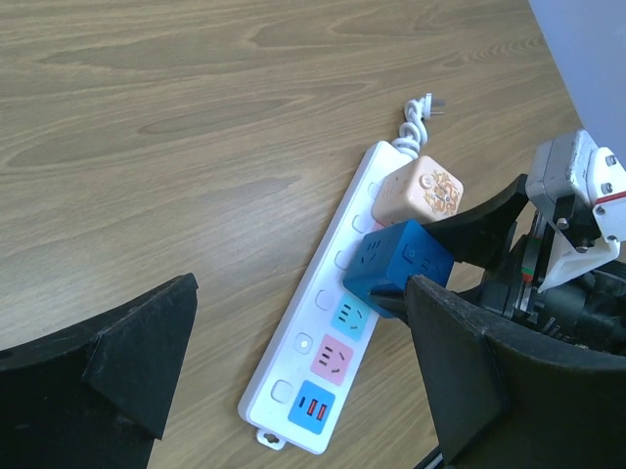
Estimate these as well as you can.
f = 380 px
Would sliding the beige plug at pixel (421, 191) a little rightward in the image bring it nearer to the power strip at pixel (294, 398)?
no
To shift the view from the beige plug at pixel (421, 191) toward the power strip at pixel (294, 398), should the camera pan right or left?
left
